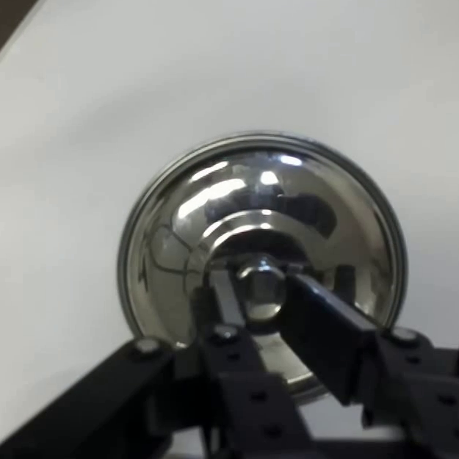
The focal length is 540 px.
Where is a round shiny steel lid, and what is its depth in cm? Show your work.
Pixel: (263, 188)
Endpoints: (119, 249), (397, 222)
Apparent size = sqrt((397 - 119)^2 + (249 - 222)^2) = 279 px
Physical size ≈ 9.4 cm
Depth = focal length * physical size / apparent size = 540 * 9.4 / 279 = 18.2 cm
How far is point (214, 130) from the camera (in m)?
0.181
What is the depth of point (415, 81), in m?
0.171
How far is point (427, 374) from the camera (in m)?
0.110
